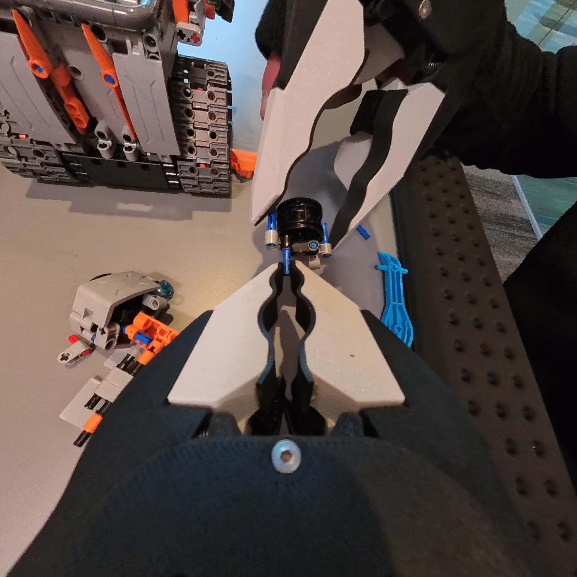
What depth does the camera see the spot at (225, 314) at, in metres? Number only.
0.092
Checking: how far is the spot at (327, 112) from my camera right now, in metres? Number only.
0.312
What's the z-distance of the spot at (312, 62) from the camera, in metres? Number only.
0.102
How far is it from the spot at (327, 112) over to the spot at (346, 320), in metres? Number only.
0.328
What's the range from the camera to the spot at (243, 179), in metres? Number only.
0.240
